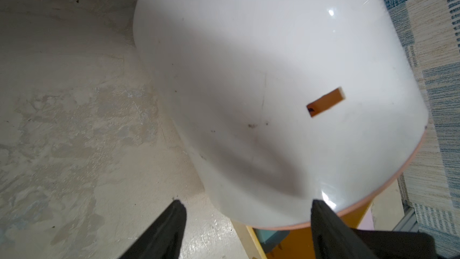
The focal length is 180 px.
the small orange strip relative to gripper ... 0.044 m to the right / 0.049 m up / 0.029 m forward
